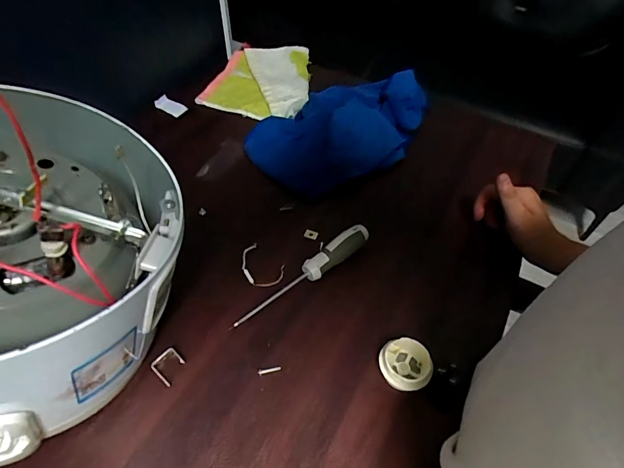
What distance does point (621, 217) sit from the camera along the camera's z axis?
140.5cm

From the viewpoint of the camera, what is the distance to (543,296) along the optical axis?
295 mm

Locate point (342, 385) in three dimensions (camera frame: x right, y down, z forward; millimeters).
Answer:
(28, 137, 350)

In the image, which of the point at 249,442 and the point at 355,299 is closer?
the point at 249,442

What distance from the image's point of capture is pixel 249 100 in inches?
26.01

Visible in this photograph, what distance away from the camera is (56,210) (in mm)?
237

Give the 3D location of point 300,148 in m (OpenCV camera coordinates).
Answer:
(-0.016, -0.122, 0.551)

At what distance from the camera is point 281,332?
0.38 meters

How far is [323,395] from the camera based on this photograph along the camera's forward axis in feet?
1.12

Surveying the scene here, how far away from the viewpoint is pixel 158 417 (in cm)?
32.2

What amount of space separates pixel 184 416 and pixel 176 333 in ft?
0.25

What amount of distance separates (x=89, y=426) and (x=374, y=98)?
22.65 inches

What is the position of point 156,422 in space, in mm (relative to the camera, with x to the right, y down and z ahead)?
(-129, 156, 320)

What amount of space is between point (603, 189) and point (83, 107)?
174.3 cm

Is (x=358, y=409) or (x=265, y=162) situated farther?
(x=265, y=162)

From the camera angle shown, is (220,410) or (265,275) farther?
(265,275)

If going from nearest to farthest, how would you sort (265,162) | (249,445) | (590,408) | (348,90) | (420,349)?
(590,408)
(249,445)
(420,349)
(265,162)
(348,90)

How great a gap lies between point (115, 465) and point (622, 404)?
0.33m

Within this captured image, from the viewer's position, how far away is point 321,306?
0.40 meters

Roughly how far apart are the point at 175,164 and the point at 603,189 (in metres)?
1.58

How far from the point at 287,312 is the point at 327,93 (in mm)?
383

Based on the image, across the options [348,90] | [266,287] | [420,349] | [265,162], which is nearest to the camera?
[420,349]

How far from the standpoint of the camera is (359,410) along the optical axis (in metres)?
0.33
